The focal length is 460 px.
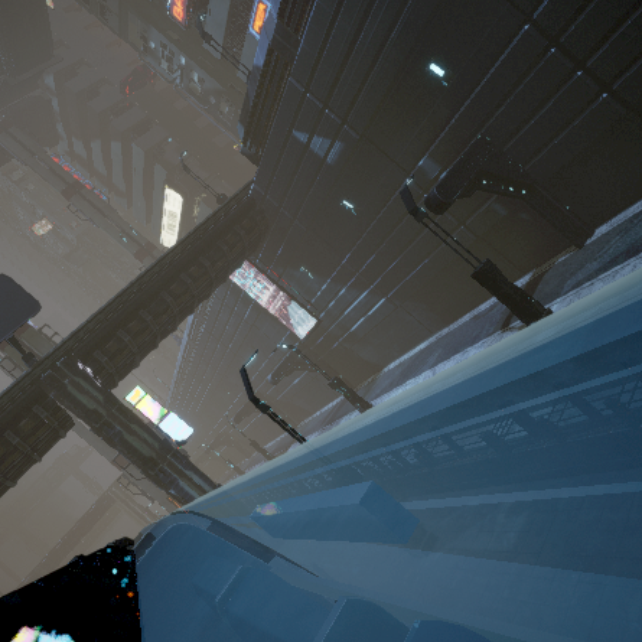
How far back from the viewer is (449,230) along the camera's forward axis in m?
19.5

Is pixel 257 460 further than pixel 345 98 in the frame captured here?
Yes

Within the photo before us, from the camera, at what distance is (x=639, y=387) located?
8.61 m

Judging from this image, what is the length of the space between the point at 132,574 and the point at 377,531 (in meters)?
1.11

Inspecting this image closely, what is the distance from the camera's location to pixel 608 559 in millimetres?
6315

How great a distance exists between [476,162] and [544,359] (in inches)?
270

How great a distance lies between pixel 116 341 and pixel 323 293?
11.9 meters

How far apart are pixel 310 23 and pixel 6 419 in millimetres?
17870

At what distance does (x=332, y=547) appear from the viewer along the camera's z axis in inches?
551

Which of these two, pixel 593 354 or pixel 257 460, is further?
pixel 257 460

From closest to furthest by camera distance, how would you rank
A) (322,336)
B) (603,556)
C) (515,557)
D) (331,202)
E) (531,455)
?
(603,556) < (515,557) < (531,455) < (331,202) < (322,336)

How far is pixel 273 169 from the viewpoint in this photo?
888 inches

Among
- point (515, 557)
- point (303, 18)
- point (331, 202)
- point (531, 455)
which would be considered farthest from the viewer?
point (331, 202)

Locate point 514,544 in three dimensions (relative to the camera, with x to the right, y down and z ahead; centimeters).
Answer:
(329, 387, 790)

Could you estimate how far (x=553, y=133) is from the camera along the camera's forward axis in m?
15.4

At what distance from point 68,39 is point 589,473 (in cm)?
6098

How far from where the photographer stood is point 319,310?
27911 millimetres

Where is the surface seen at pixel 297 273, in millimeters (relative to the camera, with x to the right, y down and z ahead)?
(-1465, -2618, 27043)

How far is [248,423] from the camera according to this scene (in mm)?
49206

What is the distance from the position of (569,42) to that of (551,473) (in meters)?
11.6

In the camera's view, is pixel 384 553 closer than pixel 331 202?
Yes

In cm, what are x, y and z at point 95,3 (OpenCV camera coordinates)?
(-1764, -2434, 3726)

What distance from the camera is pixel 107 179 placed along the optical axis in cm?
5505
